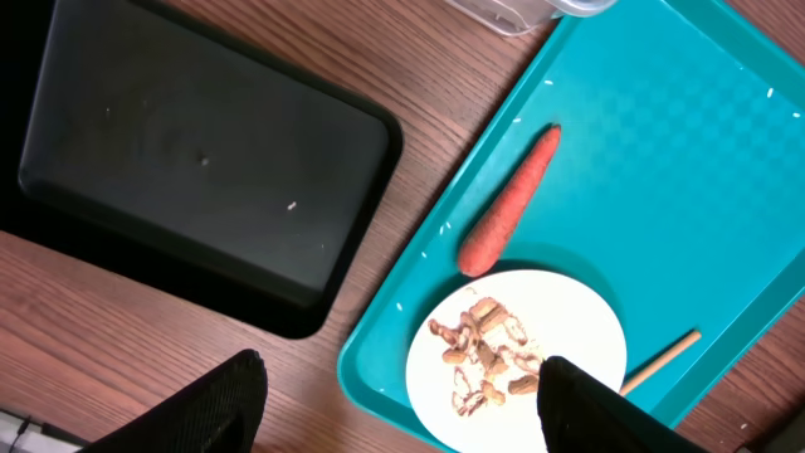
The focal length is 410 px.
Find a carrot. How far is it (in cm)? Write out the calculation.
Pixel: (487, 239)
Edges: (465, 273), (560, 131)
Size in pixels = √((560 − 465)² + (273 − 131)²) = 171 px
True size ≈ 12.7 cm
Distance = focal length × true size / size in pixels = 410 × 12.7 / 171 = 30.5 cm
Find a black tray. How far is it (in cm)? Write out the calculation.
Pixel: (196, 171)
Edges: (130, 277), (222, 34)
Size in pixels = √((222 − 130)² + (277 − 34)²) = 260 px
True size ≈ 19.3 cm
Distance = focal length × true size / size in pixels = 410 × 19.3 / 260 = 30.4 cm
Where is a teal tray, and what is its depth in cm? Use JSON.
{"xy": [663, 218], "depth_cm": 33.2}
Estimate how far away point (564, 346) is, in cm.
34.9
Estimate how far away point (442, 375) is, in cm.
35.8
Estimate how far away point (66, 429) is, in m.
0.37
